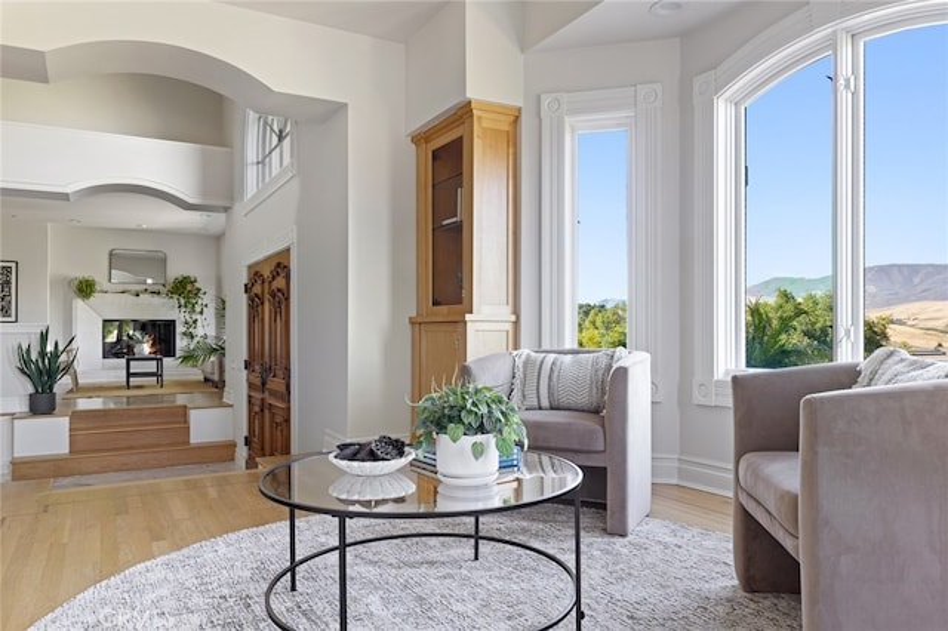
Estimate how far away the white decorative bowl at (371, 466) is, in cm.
195.6
